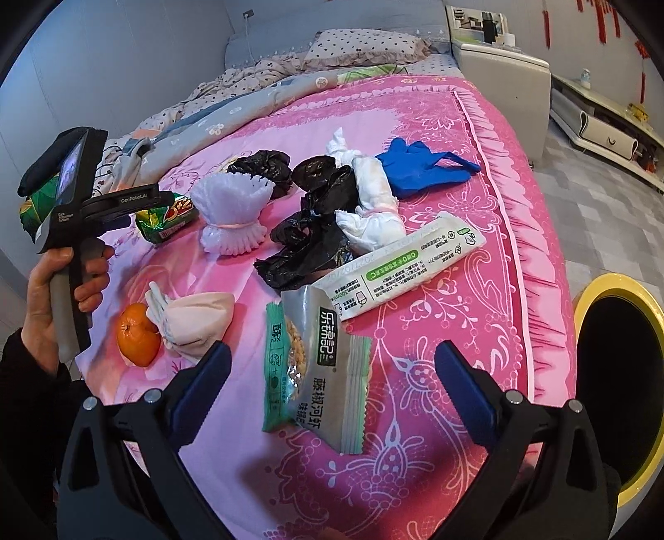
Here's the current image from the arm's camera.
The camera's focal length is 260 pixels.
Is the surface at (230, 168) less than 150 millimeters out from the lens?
no
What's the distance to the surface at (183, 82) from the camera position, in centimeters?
142.9
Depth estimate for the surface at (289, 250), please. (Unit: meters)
0.199
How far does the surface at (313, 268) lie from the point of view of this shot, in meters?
0.161
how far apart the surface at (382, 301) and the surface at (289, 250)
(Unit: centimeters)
8.8
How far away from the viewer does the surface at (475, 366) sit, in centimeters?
11.9
